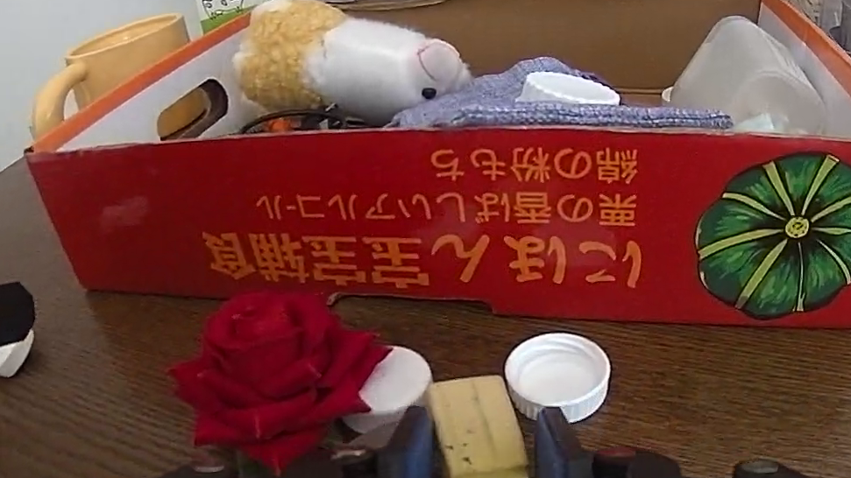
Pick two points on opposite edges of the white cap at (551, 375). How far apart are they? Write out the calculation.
Physical span ~ 3.0 cm
Opposite edges: (503, 370), (609, 382)
Span in the image = sqrt((609 - 503)**2 + (382 - 370)**2) = 107 px
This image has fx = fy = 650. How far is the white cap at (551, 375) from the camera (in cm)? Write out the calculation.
Distance from the camera = focal length * physical span / span in the image = 650 * 3.0 / 107 = 18.2 cm
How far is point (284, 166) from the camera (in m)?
0.20
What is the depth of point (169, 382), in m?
0.20
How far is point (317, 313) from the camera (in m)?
0.18
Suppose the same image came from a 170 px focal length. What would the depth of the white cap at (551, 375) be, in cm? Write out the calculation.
Distance from the camera = focal length * physical span / span in the image = 170 * 3.0 / 107 = 4.8 cm
